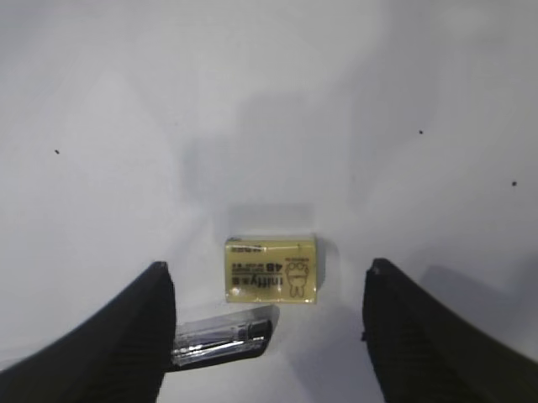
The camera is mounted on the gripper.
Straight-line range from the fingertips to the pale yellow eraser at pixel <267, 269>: 0.021 m.
